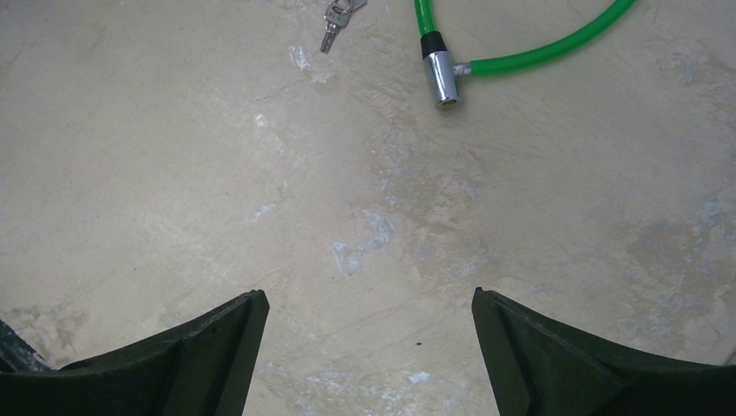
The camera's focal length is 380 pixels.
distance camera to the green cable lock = 29 cm.
